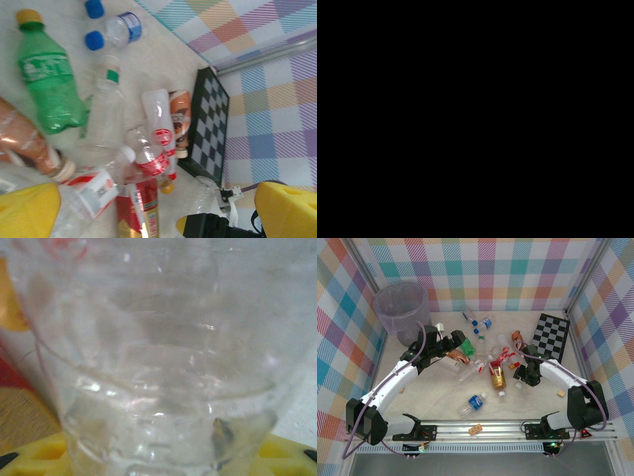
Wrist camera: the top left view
real distance point (x=219, y=121) to the green bottle near (x=47, y=84) (mm) = 534
depth at point (x=239, y=217) (mm) = 713
depth order the green bottle near (x=47, y=84) vs point (x=219, y=121) - farther = point (x=219, y=121)
point (x=157, y=65) depth from viewpoint (mm) = 505
